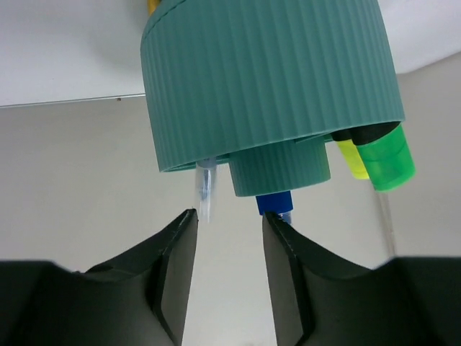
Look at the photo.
Which object is farther from the gripper's fingertips in 3D space, the teal tub at (266, 79) or the blue cap at (274, 202)? teal tub
With the green cap at (386, 160) as the goal, is the required motion of the blue cap at (274, 202) to the left or to the right in the image? right
What displacement of the yellow cap at (351, 158), in camera-frame left/right, up/down and forward/back, would make it coincide with the green cap at (386, 160)? I need it in inches. Positive means left and down and forward. [-0.4, 0.1, -0.9]
